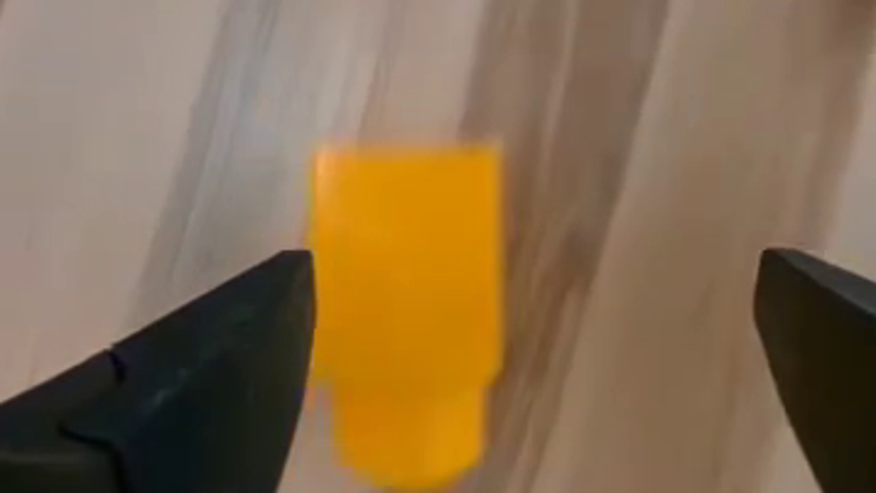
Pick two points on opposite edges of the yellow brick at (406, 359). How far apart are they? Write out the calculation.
Actual size ≈ 5.8 cm
Edge pixels: (406, 145), (406, 489)
Apparent size = 489 - 145 = 344 px
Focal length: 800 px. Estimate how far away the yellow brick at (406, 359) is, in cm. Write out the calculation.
Distance = focal length · actual size / apparent size = 800 · 5.8 / 344 = 13.5 cm
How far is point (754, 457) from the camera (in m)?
0.161
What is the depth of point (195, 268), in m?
0.162
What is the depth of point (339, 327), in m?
0.133
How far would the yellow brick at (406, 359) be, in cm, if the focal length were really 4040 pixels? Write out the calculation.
Distance = focal length · actual size / apparent size = 4040 · 5.8 / 344 = 68.1 cm
